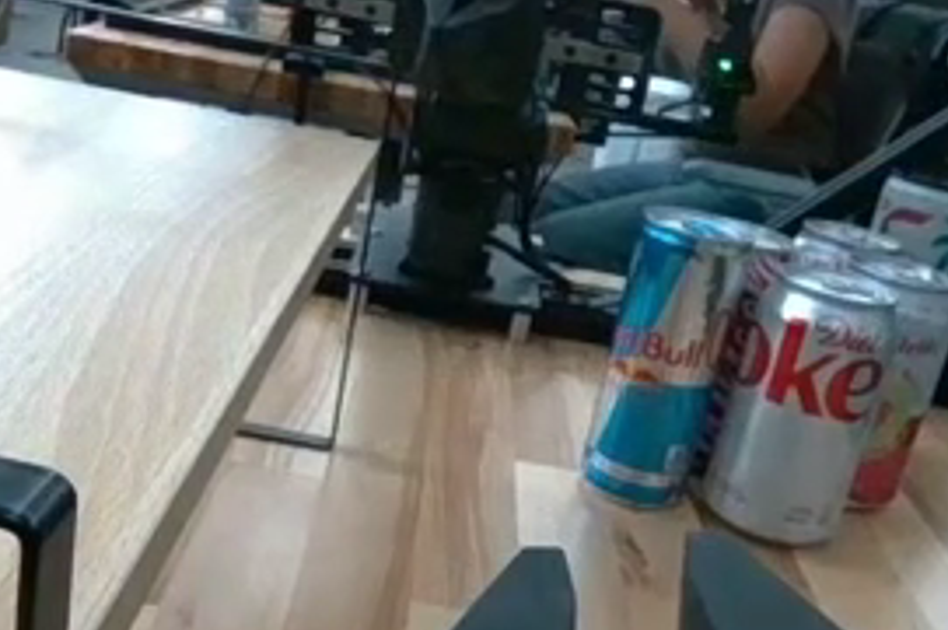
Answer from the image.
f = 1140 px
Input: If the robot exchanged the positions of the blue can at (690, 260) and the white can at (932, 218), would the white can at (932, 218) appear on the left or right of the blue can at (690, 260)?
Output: left
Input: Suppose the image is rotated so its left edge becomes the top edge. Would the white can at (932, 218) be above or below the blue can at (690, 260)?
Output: below
